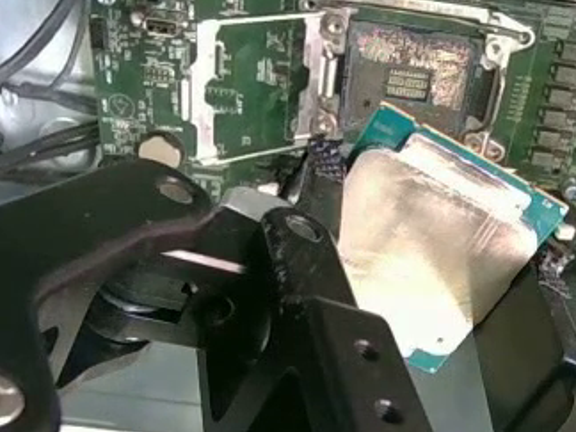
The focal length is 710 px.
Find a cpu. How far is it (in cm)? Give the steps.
Location: (434, 255)
Edge pixels: (347, 164), (501, 296)
Span in the image = √((501 - 347)² + (296 - 164)²) = 203 px
Real span ≈ 4.1 cm
Depth = focal length × real span / span in the image = 710 × 4.1 / 203 = 14.3 cm
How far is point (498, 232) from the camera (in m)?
0.137
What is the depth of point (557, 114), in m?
0.322
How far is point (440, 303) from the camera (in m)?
0.146
